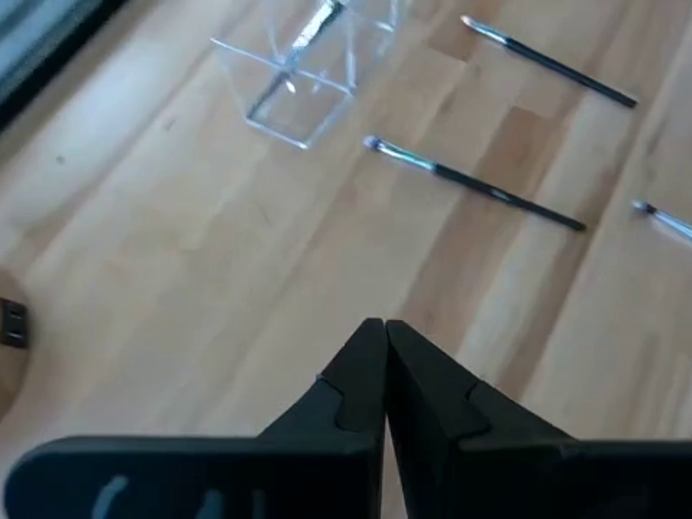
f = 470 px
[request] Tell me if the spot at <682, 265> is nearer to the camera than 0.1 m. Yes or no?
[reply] No
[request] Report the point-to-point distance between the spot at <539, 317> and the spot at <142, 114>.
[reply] I get 0.311 m.
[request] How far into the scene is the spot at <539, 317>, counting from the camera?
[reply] That's 0.280 m.
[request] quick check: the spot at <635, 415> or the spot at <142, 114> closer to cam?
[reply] The spot at <635, 415> sits closer.
